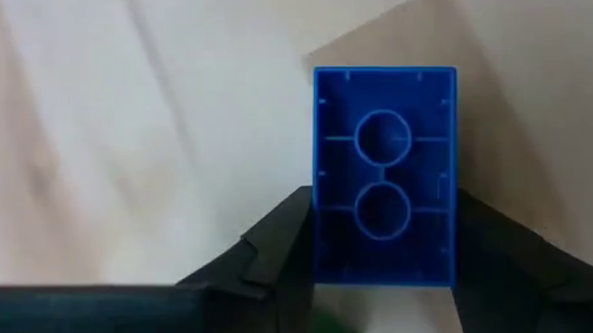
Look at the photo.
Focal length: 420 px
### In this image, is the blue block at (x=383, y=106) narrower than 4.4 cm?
yes

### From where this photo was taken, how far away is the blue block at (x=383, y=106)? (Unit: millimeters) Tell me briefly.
The depth of the blue block at (x=383, y=106) is 97 mm.

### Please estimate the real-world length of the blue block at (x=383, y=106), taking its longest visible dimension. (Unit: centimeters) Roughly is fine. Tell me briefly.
The actual length of the blue block at (x=383, y=106) is close to 5 cm.

